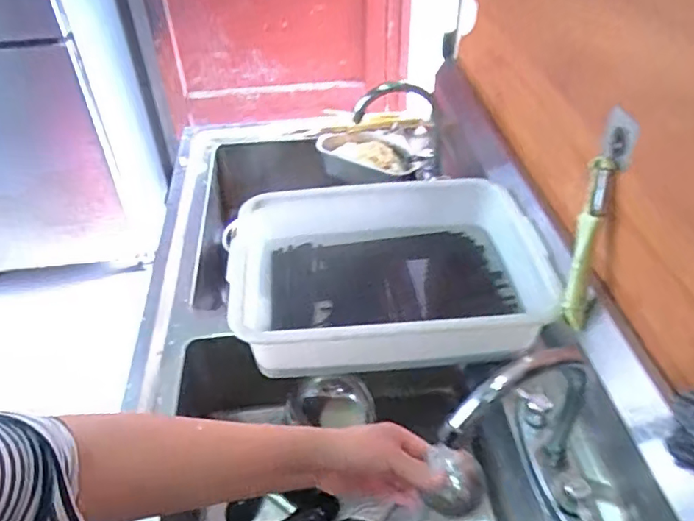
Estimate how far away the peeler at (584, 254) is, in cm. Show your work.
Edge pixels: (605, 158), (569, 325)
Physical size ≈ 19.4 cm
Size in the image = √((605 − 569)² + (325 − 158)²) = 171 px
Focal length ≈ 550 px
Depth = focal length × physical size ÷ size in the image = 550 × 19.4 ÷ 171 = 62.4 cm
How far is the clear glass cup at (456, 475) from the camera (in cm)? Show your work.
Edge pixels: (450, 447), (450, 518)
Physical size ≈ 6.5 cm
Size in the image = 518 − 447 = 71 px
Depth = focal length × physical size ÷ size in the image = 550 × 6.5 ÷ 71 = 50.4 cm
